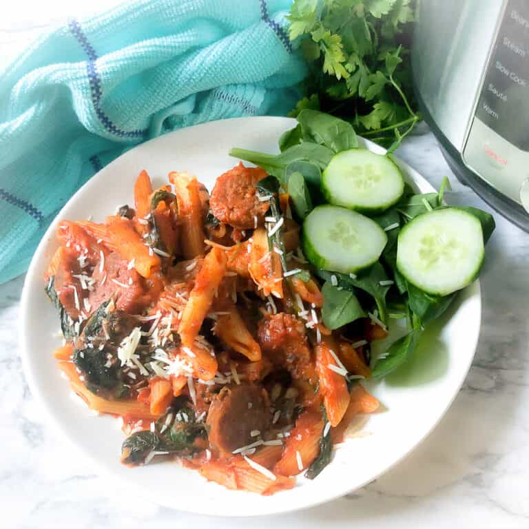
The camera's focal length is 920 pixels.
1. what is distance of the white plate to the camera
about 46.0 centimetres
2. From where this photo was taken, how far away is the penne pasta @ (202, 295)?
about 47.2 centimetres
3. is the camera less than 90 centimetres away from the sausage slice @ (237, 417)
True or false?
true
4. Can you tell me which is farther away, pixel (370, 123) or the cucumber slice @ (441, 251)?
pixel (370, 123)
